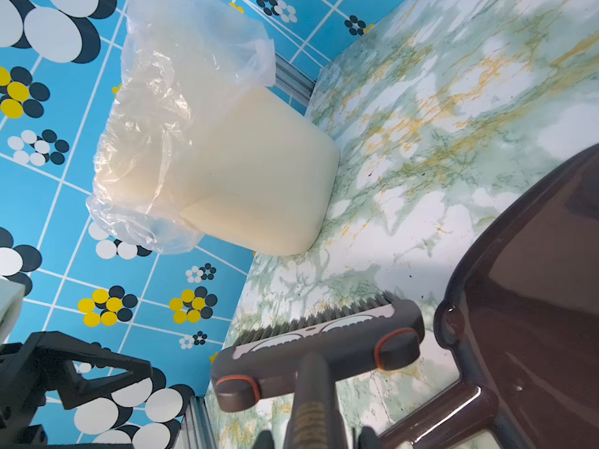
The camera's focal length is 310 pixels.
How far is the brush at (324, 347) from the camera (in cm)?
17.6
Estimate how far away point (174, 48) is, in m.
0.296
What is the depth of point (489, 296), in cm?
20.6
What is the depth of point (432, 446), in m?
0.202
